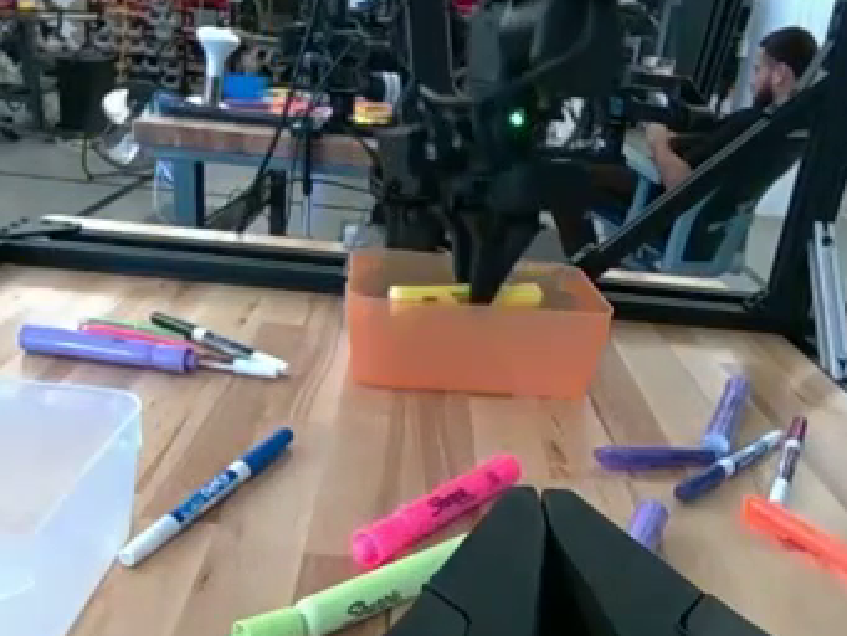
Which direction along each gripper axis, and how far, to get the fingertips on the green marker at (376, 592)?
5.4 centimetres left / 14.2 centimetres down / 19.7 centimetres forward
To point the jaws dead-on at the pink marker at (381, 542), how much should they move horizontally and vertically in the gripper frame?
5.6 centimetres left / 13.8 centimetres down
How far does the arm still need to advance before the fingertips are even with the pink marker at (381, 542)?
around 23.1 centimetres
